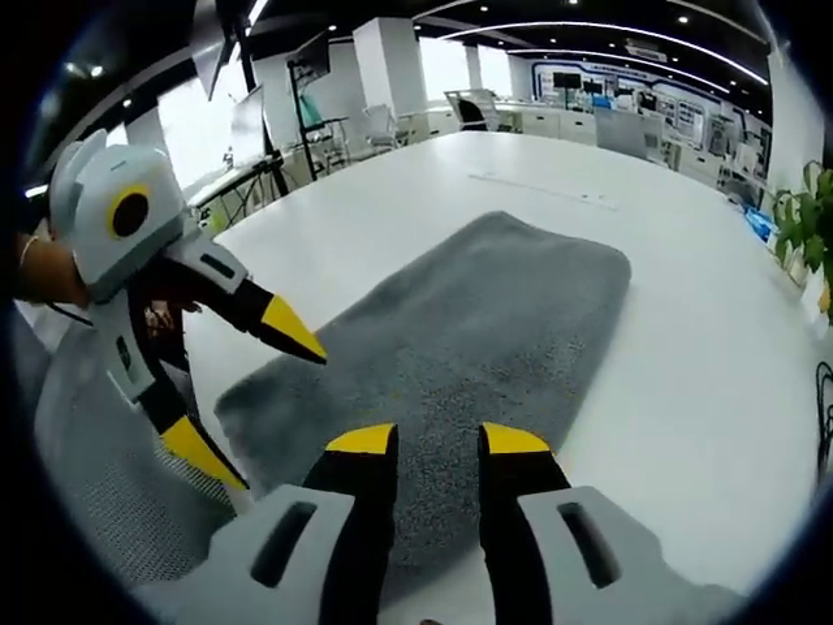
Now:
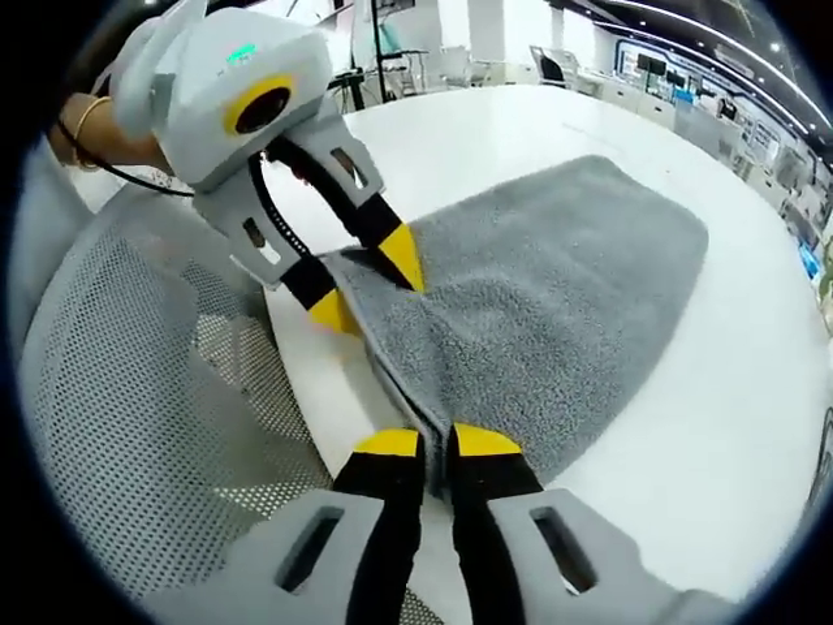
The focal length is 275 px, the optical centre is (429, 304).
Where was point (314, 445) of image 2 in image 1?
hidden
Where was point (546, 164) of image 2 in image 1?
[444, 235]
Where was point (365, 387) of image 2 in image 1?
hidden
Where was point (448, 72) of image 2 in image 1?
[373, 132]
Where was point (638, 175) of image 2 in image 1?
[550, 213]
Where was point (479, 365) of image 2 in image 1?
hidden
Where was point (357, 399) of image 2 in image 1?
hidden
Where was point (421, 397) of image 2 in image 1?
hidden
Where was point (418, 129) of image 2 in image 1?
[325, 218]
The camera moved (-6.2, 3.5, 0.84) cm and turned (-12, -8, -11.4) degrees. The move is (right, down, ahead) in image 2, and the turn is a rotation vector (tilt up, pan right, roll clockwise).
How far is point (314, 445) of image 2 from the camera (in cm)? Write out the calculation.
In image 1: hidden, so can't triangulate
Estimated depth ≈ 13.3 cm
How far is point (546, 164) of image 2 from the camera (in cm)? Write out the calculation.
In image 1: (444, 235)
Lens distortion: too large to triangulate
Estimated depth ≈ 29.5 cm
